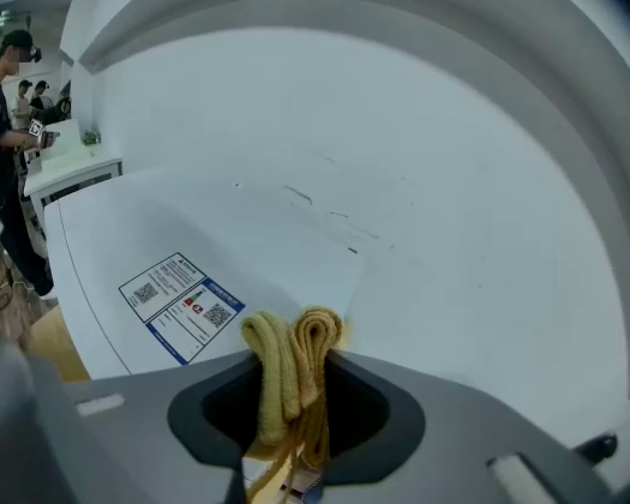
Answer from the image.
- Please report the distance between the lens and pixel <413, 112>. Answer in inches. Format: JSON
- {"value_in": 10.2}
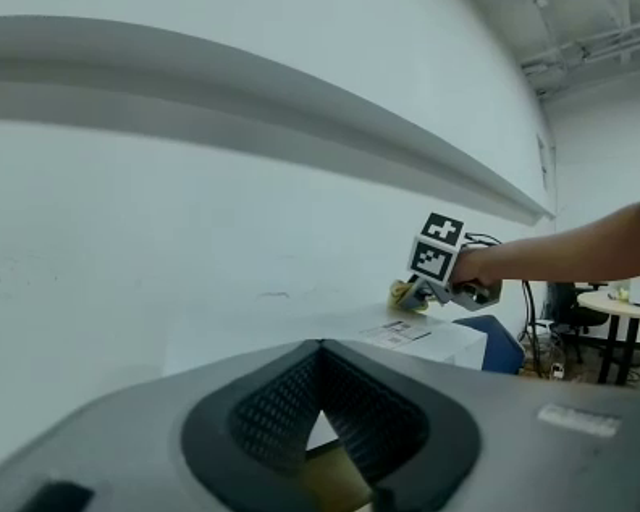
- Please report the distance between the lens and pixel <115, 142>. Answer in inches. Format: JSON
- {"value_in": 15.3}
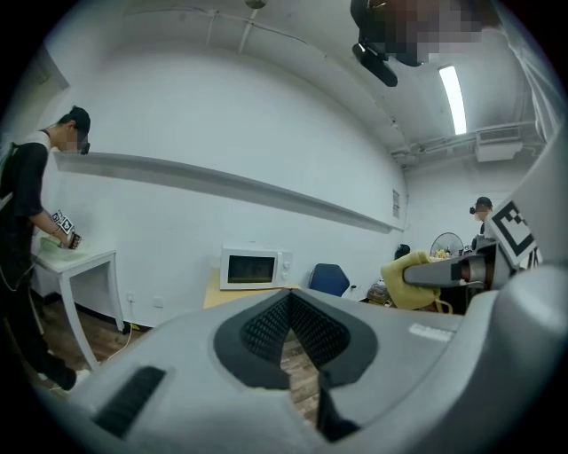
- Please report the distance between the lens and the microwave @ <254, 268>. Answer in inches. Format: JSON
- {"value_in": 30.8}
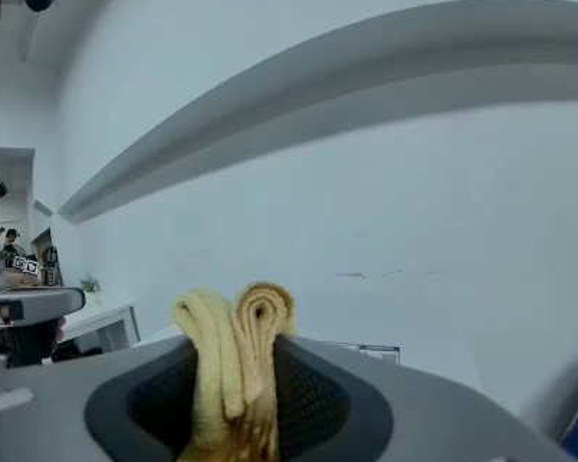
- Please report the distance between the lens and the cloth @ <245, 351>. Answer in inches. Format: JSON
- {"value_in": 3.6}
